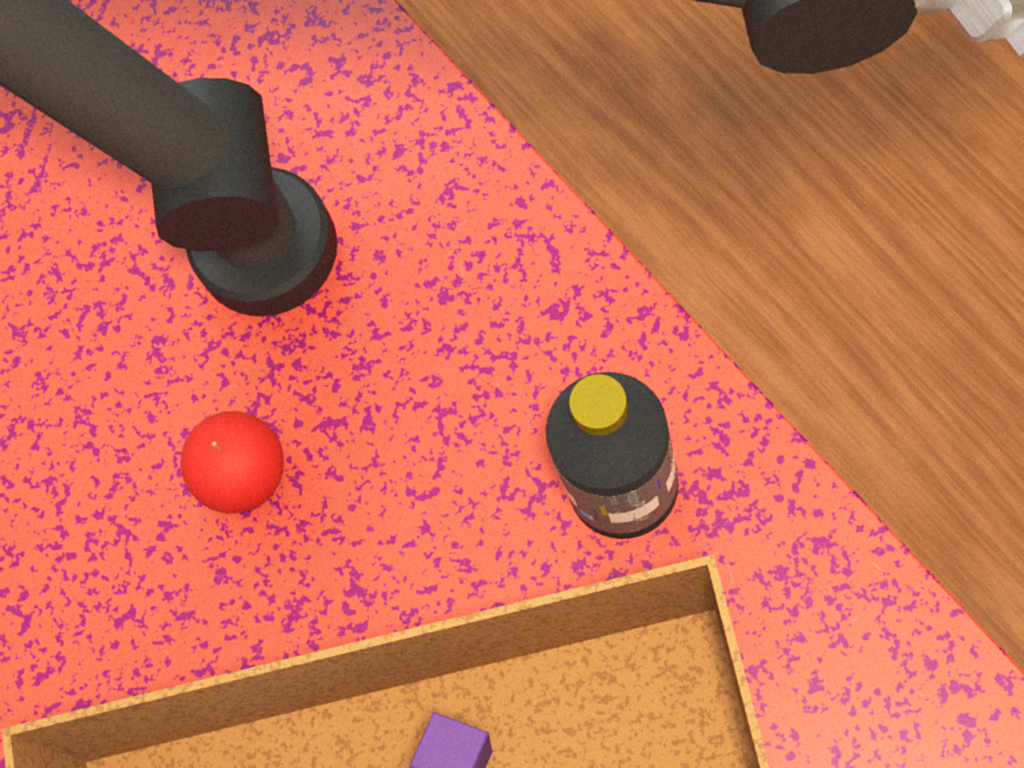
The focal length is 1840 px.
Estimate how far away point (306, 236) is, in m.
1.17
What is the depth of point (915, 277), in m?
1.86
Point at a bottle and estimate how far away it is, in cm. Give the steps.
Pixel: (613, 454)
Edge pixels: (557, 469), (671, 441)
Size in the image = sqrt((671 - 557)**2 + (469 - 441)**2) = 117 px
Physical size ~ 6.4 cm
Depth = focal length * physical size / size in the image = 1840 * 6.4 / 117 = 100.6 cm
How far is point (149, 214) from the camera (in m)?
1.23
